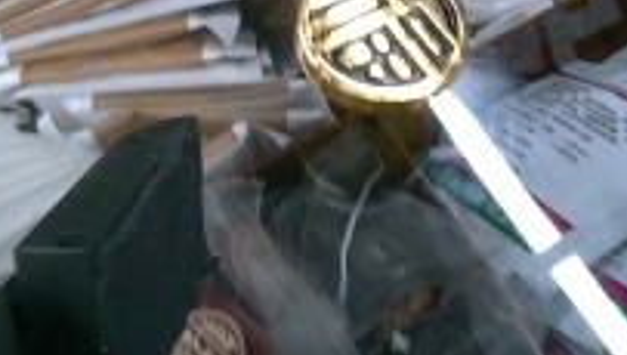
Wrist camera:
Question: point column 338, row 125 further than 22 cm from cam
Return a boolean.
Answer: False

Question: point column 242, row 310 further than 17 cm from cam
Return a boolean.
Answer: False

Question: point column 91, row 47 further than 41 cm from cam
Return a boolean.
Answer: False

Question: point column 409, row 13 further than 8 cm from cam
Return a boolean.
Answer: True

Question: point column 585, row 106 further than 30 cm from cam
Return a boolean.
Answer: False

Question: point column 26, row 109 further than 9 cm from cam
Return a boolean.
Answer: True

